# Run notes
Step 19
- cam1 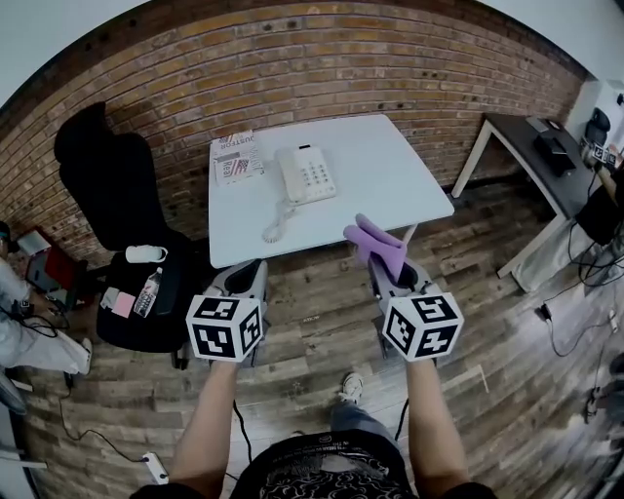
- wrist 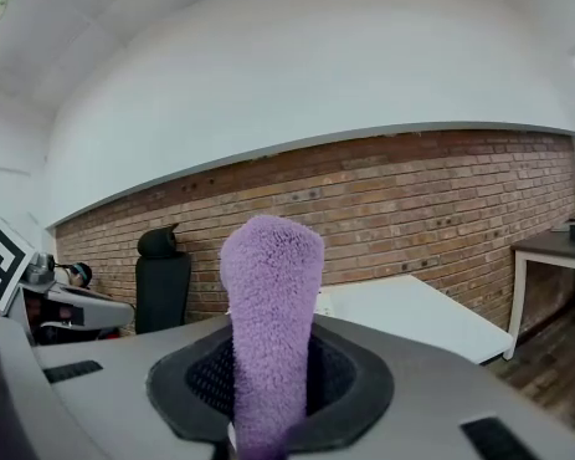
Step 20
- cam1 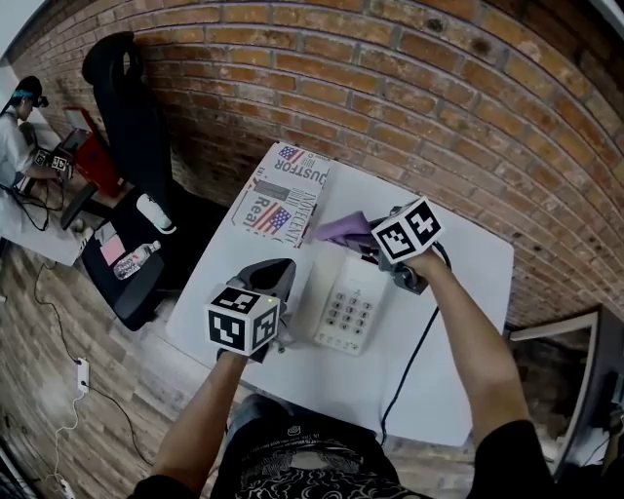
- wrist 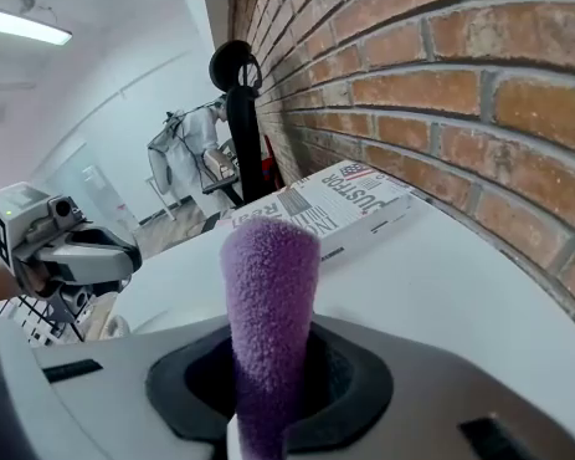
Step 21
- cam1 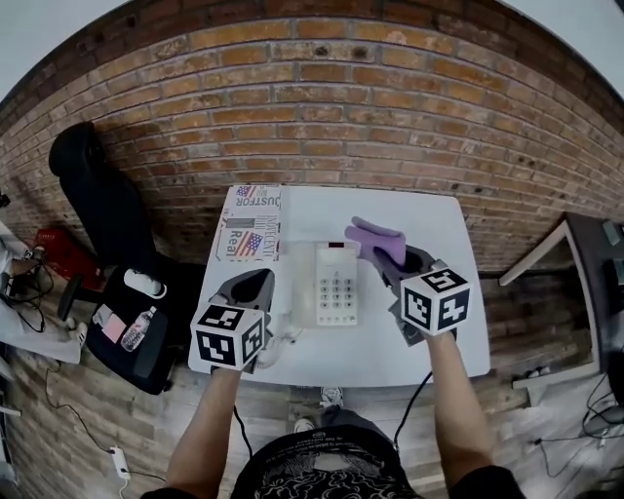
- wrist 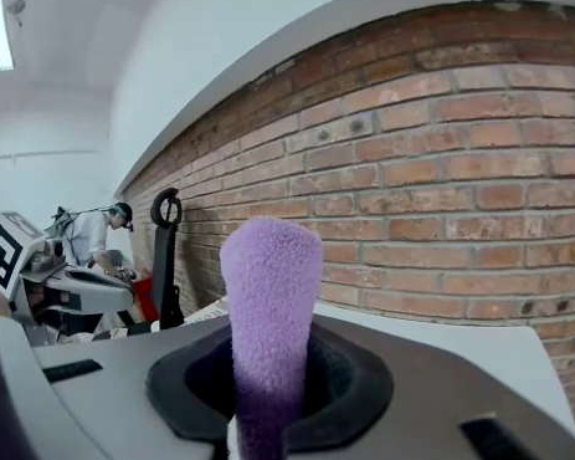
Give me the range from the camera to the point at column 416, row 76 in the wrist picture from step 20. Estimated at 6.3 inches.
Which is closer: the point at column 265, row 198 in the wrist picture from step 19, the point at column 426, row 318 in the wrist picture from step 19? Looks like the point at column 426, row 318 in the wrist picture from step 19.
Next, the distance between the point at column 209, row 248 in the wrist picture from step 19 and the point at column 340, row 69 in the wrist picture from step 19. I get 45.5 inches.
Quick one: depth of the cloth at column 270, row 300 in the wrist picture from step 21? About 2.6 inches from the camera.
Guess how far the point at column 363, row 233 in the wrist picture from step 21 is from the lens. I'd say 16.8 inches.
